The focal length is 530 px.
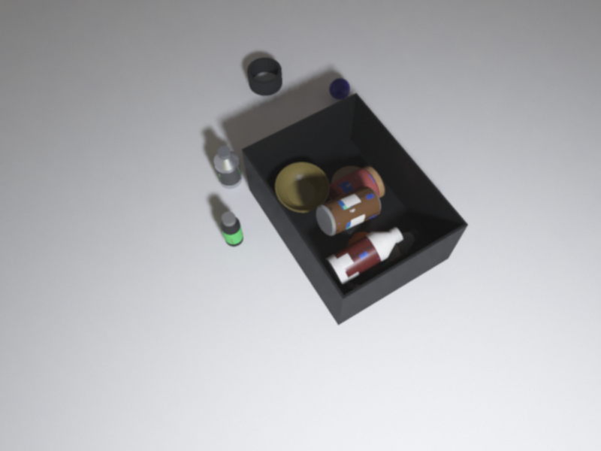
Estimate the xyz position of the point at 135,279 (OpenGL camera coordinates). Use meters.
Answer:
(-0.372, -0.121, -1.203)

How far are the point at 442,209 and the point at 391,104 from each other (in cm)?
42.4

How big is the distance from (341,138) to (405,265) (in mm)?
429

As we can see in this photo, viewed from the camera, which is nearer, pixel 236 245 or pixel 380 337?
pixel 380 337

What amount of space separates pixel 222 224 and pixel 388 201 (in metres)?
0.405

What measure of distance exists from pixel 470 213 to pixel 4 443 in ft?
3.643

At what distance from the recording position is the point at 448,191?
1299mm

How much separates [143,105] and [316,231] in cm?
59.7

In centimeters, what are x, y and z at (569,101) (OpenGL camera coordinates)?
(71.7, 33.2, -142.3)

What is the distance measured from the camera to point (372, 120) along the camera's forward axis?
121.0 cm

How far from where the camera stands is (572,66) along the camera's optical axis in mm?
1478

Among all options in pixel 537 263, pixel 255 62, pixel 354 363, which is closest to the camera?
pixel 354 363

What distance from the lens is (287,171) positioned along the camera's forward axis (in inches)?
49.08

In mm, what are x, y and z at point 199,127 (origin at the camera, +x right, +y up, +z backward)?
(-265, 257, -1396)

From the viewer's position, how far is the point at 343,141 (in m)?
1.362

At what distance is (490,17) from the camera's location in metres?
1.568

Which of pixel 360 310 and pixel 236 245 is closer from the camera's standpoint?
pixel 360 310

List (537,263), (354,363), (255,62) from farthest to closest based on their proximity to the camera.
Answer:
(255,62) > (537,263) > (354,363)

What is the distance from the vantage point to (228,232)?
1.173 m

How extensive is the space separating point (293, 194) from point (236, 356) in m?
0.391

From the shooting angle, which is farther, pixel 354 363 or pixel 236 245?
pixel 236 245

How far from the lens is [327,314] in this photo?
1161 mm

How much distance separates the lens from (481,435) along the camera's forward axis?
1.045 meters
